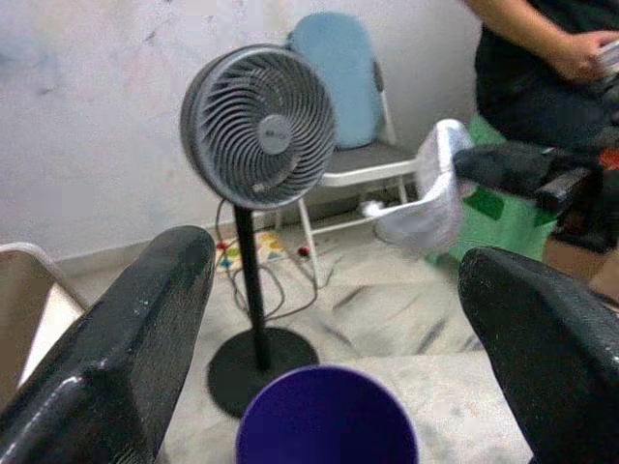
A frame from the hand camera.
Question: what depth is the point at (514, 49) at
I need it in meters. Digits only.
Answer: 0.955

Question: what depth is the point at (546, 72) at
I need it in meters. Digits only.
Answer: 0.918

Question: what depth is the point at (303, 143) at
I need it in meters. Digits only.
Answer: 0.666

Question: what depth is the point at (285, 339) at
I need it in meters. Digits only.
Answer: 1.087

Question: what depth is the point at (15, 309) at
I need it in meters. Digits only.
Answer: 0.251

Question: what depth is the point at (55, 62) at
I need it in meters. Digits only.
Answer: 1.076

